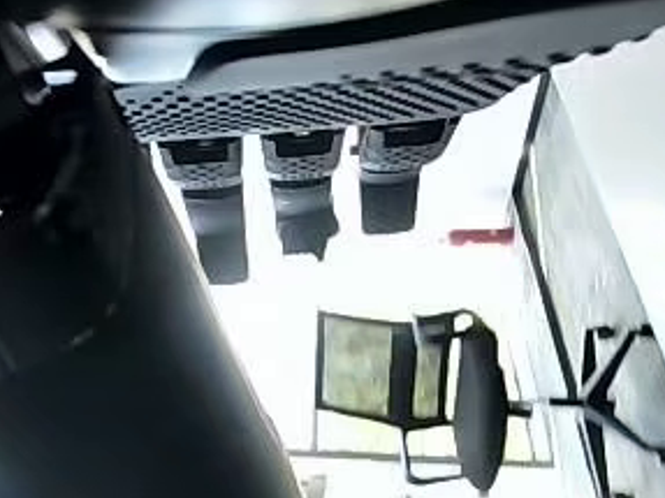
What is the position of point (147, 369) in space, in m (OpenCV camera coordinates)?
(-0.018, 0.012, 0.065)

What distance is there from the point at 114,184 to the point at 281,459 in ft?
0.13

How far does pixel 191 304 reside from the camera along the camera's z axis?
0.07 metres

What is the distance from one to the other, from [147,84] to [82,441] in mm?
37

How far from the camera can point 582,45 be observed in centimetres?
7.0

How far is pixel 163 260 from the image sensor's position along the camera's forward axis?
6.5 centimetres

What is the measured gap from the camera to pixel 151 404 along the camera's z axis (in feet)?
0.22

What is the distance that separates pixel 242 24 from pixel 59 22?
0.01 m

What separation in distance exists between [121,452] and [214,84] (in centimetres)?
3.8

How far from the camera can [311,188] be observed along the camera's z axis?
0.17 m

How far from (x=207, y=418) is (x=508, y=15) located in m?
0.05

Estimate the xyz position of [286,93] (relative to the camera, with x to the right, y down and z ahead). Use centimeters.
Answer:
(-0.6, -1.8, 8.1)

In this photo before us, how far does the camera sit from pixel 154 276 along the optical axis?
6.4cm

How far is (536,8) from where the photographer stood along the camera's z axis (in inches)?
2.43

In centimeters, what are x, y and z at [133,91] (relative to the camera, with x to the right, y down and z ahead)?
(-2.2, -1.8, 7.6)

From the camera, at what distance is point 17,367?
0.192 ft

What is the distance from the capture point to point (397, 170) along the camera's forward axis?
15.8cm

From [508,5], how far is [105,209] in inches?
1.46
